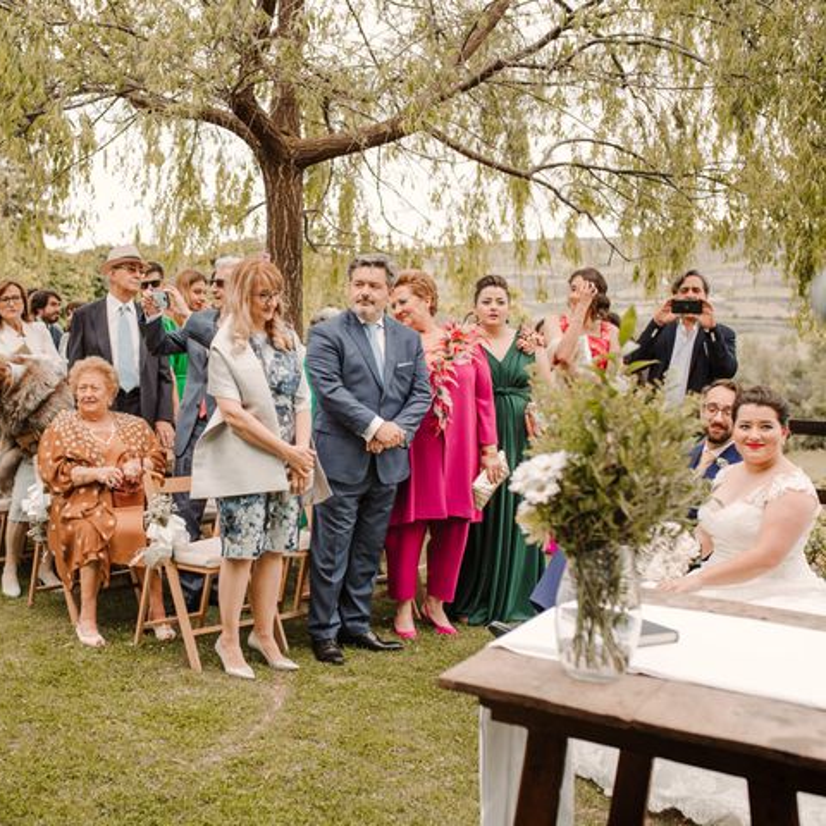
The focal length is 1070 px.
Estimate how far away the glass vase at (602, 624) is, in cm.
260.0
